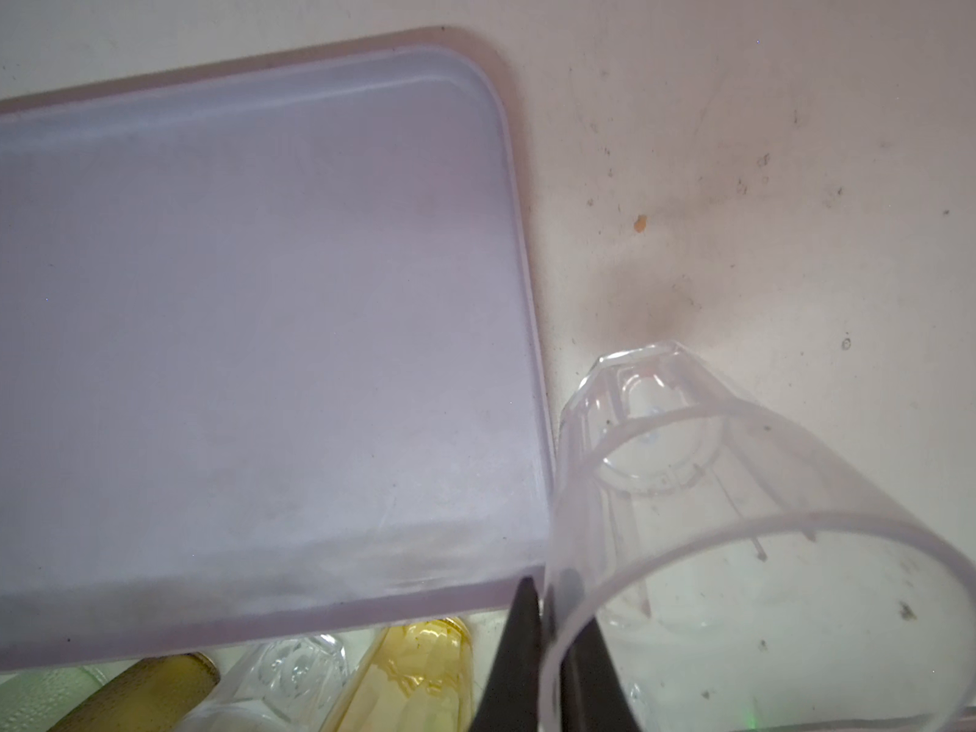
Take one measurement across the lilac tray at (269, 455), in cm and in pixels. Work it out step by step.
Real size: about 27.8 cm
Opposite edges: (202, 82), (278, 635)
Size in the image = sqrt((278 - 202)^2 + (635 - 82)^2) = 558 px
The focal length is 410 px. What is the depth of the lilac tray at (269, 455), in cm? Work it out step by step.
Depth = focal length * real size / size in the image = 410 * 27.8 / 558 = 20.4 cm
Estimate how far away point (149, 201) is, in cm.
19.3
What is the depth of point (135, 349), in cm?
21.0
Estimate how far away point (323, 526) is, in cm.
23.6
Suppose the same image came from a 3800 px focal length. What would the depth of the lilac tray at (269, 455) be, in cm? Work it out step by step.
Depth = focal length * real size / size in the image = 3800 * 27.8 / 558 = 189.3 cm
